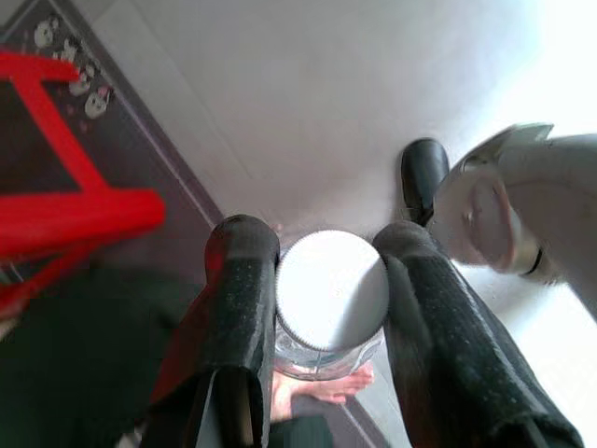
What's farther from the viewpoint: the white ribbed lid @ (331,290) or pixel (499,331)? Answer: The white ribbed lid @ (331,290).
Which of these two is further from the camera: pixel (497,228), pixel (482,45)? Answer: Pixel (482,45).
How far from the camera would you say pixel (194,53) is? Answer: 63.4 centimetres.
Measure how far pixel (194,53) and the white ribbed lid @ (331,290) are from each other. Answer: 65.4 centimetres.
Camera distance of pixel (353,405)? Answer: 68.4 centimetres.
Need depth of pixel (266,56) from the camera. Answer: 60.8 centimetres.
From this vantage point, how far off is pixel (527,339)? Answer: 59.4 centimetres.
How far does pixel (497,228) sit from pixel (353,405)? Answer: 54.0 centimetres.
